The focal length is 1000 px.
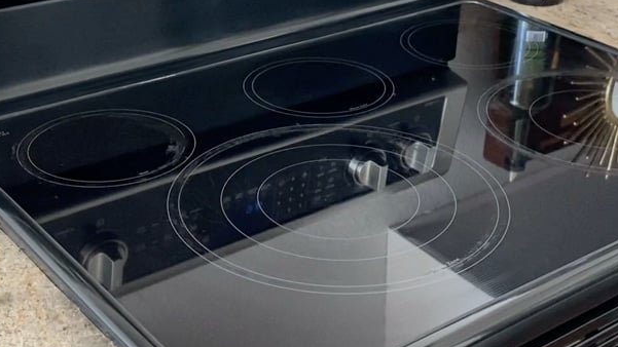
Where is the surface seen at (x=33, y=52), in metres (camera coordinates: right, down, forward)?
(-0.26, -0.11, 0.94)

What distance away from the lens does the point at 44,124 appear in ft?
3.04

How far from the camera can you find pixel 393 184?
2.72ft

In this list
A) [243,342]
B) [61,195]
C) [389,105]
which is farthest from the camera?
[389,105]

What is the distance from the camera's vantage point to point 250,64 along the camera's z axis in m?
1.06

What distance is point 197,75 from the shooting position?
1029 mm

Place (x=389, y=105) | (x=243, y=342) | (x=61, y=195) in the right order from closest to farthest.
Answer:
1. (x=243, y=342)
2. (x=61, y=195)
3. (x=389, y=105)

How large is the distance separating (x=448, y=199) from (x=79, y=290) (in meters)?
0.30

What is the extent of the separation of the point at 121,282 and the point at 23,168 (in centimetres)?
21

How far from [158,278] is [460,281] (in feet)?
0.68

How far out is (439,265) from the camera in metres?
0.72

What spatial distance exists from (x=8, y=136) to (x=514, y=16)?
614 millimetres

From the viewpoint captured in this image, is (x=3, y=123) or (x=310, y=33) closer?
(x=3, y=123)

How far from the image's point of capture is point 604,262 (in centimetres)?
72

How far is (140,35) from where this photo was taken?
1.00 m

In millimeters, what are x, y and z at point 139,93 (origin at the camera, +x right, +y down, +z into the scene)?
(-167, -78, 987)

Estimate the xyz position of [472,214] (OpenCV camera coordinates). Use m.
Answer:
(0.13, 0.03, 0.78)

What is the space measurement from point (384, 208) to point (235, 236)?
12 cm

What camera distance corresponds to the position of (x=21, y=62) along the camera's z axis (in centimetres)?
94

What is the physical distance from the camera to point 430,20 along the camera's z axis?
1194 mm

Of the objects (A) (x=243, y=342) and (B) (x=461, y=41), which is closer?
(A) (x=243, y=342)

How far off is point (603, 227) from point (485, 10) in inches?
20.3
